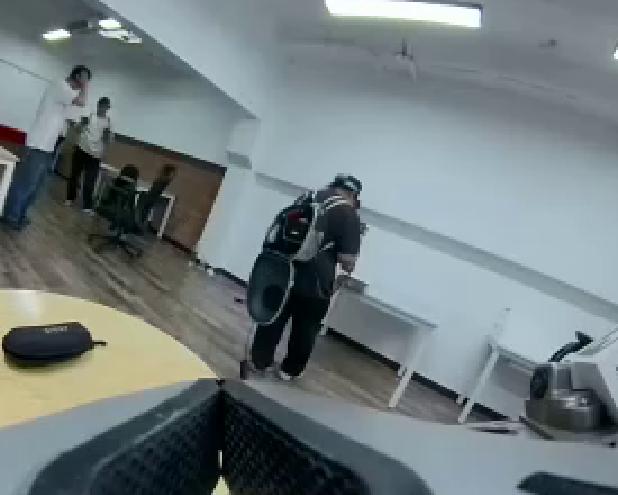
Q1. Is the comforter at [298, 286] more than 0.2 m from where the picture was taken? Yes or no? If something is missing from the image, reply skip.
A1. skip

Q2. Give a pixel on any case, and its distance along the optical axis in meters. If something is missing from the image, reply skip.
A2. [50, 345], 0.43 m

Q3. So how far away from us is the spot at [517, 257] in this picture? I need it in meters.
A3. approximately 3.41 m

